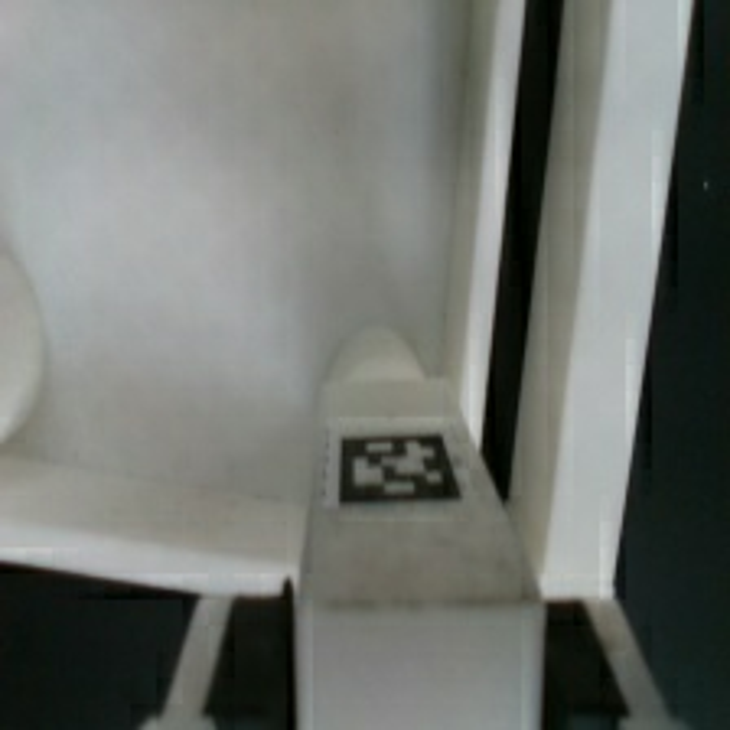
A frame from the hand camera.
depth to the spot at pixel 102,493 (cm) = 15.1
direct distance the spot at pixel 702,672–the spot at pixel 695,92 (cm) = 11.4
the spot at pixel 702,672 rearward offset from the spot at pixel 281,115 (cm) = 3.4
camera range to the spot at pixel 695,92 (cm) = 15.6
the spot at pixel 708,337 distance to camera (cm) = 16.8
